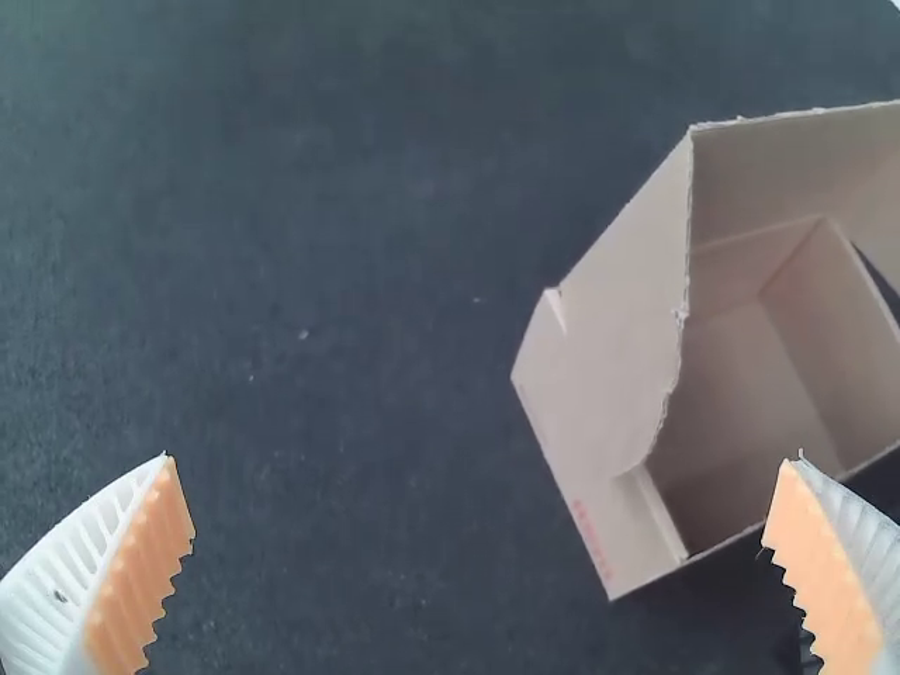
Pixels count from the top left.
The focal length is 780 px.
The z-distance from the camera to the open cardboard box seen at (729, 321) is 0.445 m.
